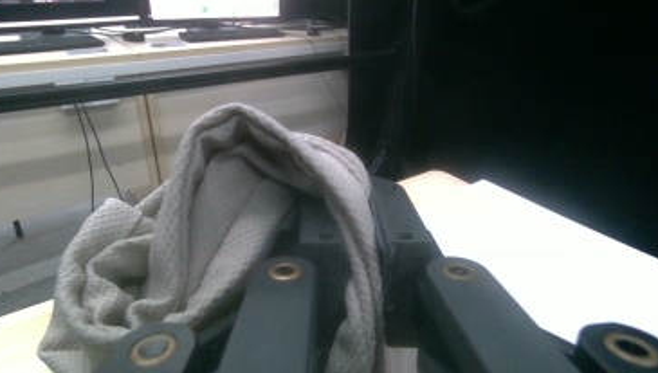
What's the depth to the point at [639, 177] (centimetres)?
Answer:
That's 101.8 cm.
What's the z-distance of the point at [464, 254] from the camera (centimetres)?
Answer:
Its depth is about 52.7 cm.
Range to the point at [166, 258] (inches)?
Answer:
Roughly 3.5 in from the viewpoint.
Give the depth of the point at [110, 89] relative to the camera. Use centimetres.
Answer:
Estimated at 98.1 cm.
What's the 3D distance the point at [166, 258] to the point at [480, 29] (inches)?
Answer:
They're about 56.9 in apart.
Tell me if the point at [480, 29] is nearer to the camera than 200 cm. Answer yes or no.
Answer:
Yes.
